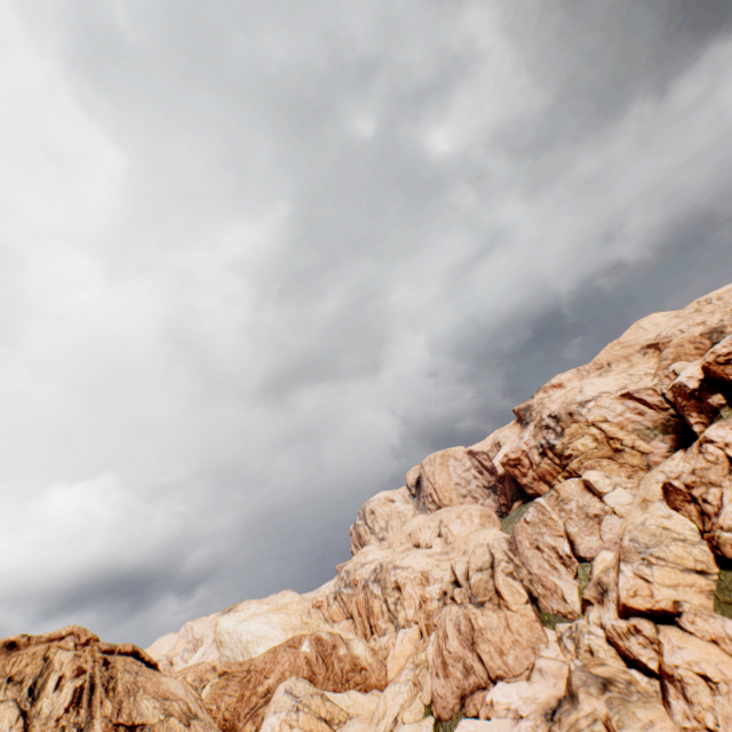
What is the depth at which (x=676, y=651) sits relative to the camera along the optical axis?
786 inches

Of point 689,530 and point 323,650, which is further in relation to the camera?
point 323,650

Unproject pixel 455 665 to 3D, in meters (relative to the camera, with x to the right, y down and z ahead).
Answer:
(7.29, 24.30, 29.73)

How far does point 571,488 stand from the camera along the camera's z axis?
111 ft

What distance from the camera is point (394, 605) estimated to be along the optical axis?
71.4 metres

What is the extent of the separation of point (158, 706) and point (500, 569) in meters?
36.5

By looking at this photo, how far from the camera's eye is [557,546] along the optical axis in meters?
30.4

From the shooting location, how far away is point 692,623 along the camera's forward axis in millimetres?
20406

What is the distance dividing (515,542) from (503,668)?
955 centimetres

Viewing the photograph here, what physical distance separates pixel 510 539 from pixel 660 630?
540 inches

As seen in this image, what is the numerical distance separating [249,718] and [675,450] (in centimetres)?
5245

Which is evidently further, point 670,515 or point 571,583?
point 571,583

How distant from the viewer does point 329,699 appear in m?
44.2

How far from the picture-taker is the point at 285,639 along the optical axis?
57.3 meters

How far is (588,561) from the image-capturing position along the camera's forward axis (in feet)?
97.7

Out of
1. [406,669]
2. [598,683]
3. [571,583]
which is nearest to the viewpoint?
[598,683]

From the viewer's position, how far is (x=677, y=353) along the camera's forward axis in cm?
3262

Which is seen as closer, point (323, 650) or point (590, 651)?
point (590, 651)

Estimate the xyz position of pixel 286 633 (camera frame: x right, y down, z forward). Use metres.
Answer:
(-12.64, 42.46, 58.19)

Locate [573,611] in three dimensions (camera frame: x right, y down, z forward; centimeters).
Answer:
(1573, 1859, 2773)

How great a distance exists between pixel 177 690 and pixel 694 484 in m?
53.9

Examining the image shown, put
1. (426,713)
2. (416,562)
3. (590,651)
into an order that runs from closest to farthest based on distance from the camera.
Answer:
(590,651)
(426,713)
(416,562)

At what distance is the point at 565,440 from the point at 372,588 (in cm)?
5819
